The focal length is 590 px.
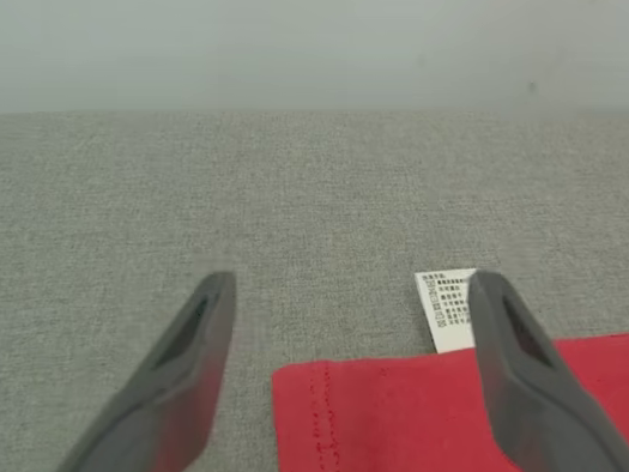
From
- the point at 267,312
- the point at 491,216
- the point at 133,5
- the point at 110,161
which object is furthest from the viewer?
the point at 133,5

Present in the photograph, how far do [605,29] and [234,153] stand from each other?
33.9 centimetres

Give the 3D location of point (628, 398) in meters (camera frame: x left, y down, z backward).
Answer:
(-0.100, 0.052, -0.181)

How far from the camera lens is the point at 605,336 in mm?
195

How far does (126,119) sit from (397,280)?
0.159 meters

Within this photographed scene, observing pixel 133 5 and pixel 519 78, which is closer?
pixel 133 5

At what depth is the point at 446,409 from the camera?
7.00 inches

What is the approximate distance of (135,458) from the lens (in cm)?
7.1

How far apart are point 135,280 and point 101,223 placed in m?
0.035

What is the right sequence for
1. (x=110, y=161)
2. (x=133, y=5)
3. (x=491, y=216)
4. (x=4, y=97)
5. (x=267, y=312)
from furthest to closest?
(x=4, y=97) → (x=133, y=5) → (x=110, y=161) → (x=491, y=216) → (x=267, y=312)

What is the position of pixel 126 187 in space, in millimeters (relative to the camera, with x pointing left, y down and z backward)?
(80, -20, -250)

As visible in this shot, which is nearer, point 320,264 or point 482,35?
point 320,264

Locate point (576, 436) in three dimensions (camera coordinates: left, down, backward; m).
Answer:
(-0.031, 0.024, -0.067)

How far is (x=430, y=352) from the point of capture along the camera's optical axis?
0.629 feet

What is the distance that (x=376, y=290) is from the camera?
20.9 centimetres

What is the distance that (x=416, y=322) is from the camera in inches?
7.86

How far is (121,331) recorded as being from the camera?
20.1 cm

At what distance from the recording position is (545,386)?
74 mm

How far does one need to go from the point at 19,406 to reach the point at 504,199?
0.193 m

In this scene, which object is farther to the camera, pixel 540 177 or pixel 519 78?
pixel 519 78

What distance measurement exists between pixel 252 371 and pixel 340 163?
10.6 centimetres

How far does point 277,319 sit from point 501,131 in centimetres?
14.8

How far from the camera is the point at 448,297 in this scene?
0.205 meters
